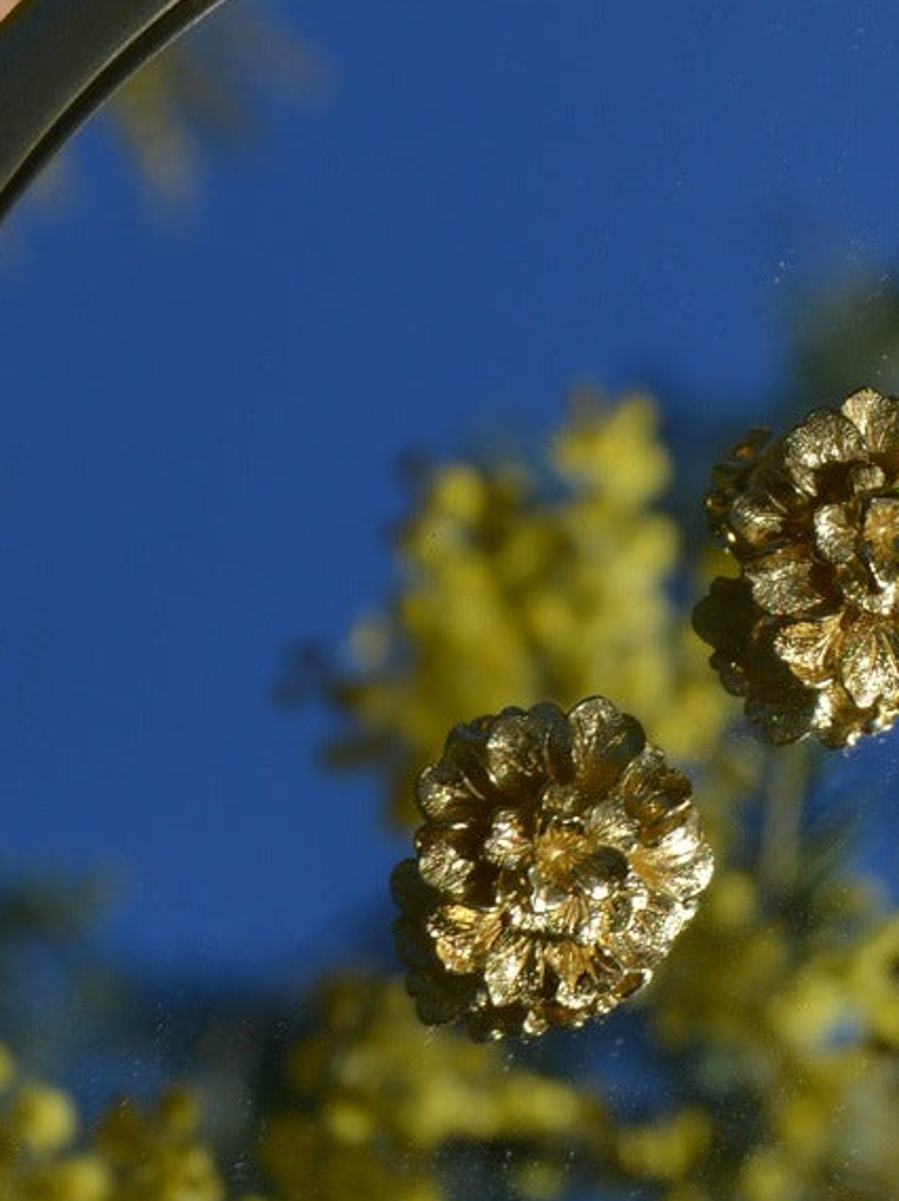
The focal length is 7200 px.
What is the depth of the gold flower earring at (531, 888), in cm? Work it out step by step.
Endpoints: (550, 702), (550, 1031)
Real size ≈ 2.8 cm
Size in pixels = 1031 - 702 = 329 px
Depth = focal length * real size / size in pixels = 7200 * 2.8 / 329 = 61.3 cm
